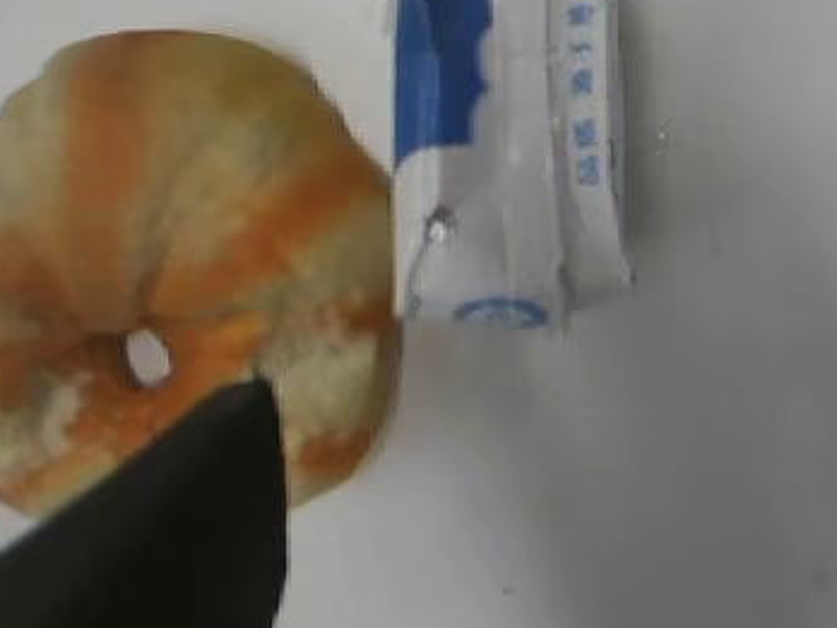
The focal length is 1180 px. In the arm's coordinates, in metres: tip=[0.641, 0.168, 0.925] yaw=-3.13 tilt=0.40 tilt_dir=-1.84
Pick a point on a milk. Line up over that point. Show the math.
Milk: at (503, 78)
Spot straight below the gripper: (519, 312)
Gap right in the image ≈ -0.009 m
Gap up in the image ≈ 0.043 m
Image right, in the arm's axes = (cos(yaw), sin(yaw)) = (cos(-3.13), sin(-3.13)) = (-1.000, -0.012)
Image up, in the arm's axes = (-sin(yaw), cos(yaw)) = (0.012, -1.000)
Move = gap right · image right + gap up · image up = -0.009 · (-1.000, -0.012) + 0.043 · (0.012, -1.000) = (0.010, -0.043) m
Goal = tip + move = (0.641, 0.168) + (0.010, -0.043) = (0.651, 0.125) m
Distance to move = √(0.010² + (-0.043)²) = 0.044 m
Lined up already (within 0.02 m)? 0.044 ≥ 0.02, so no
